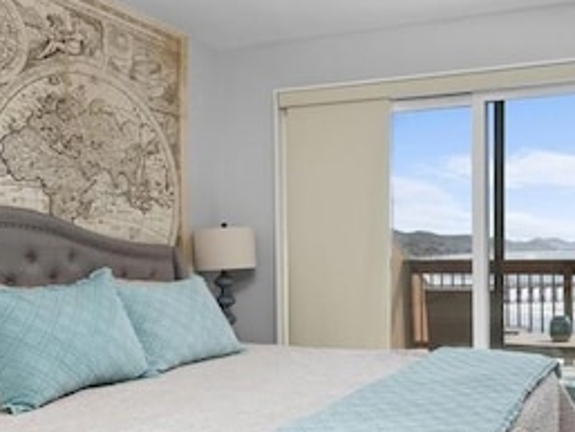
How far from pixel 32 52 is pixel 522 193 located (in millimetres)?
2483

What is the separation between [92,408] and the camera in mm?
1949

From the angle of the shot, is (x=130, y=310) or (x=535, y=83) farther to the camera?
(x=535, y=83)

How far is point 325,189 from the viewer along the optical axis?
12.7 ft

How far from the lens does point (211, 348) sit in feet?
9.34

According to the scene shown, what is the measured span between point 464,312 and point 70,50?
2433 mm

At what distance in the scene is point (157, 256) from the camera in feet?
11.7

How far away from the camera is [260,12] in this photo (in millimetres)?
3575

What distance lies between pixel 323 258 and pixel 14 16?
6.36ft

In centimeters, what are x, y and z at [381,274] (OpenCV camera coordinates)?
(56, 34, 367)

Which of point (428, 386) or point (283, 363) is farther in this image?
point (283, 363)

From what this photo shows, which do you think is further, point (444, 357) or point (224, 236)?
point (224, 236)

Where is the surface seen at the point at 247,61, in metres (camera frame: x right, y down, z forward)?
(-0.22, -0.96, 4.18)

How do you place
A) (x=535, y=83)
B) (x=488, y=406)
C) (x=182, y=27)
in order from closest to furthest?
1. (x=488, y=406)
2. (x=535, y=83)
3. (x=182, y=27)

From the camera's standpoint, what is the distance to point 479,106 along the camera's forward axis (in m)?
3.46

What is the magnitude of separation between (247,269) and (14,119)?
1590mm

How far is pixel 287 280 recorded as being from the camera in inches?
157

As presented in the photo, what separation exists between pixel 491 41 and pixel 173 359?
7.59ft

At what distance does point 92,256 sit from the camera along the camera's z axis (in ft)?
10.5

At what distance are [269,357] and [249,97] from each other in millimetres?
1895

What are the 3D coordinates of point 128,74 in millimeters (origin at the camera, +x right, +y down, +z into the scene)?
(-794, -725, 3599)

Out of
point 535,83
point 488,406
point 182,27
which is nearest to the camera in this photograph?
point 488,406

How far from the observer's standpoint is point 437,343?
12.0 ft
